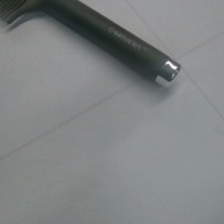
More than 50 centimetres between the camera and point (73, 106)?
No

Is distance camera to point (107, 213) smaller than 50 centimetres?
Yes

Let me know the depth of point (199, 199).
20.0 centimetres

